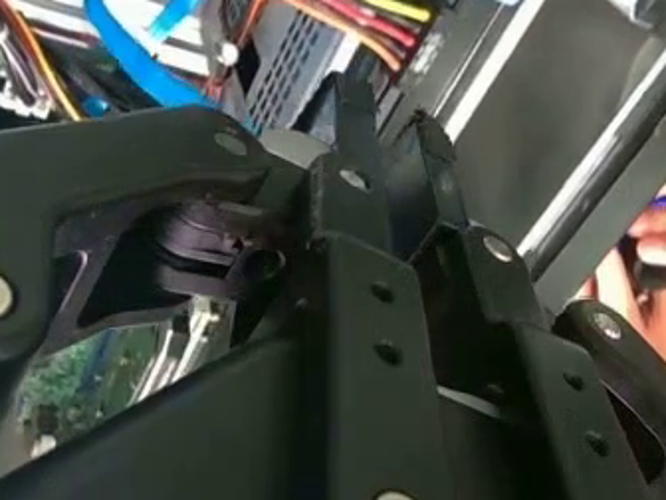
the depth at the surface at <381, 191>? approx. 124 millimetres
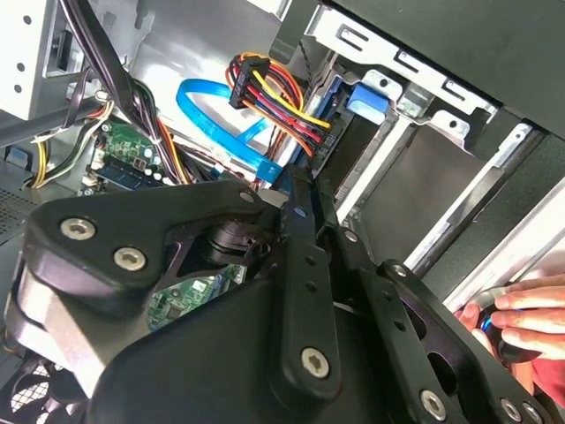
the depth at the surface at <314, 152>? approx. 160 millimetres
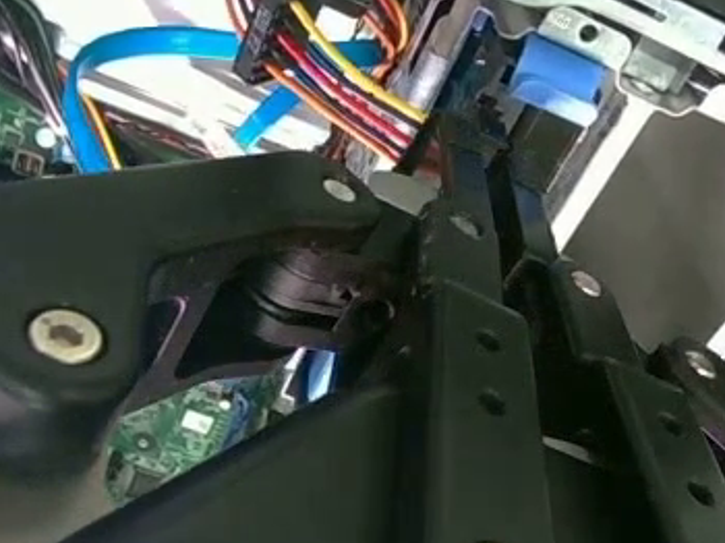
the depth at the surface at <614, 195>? approx. 293 millimetres
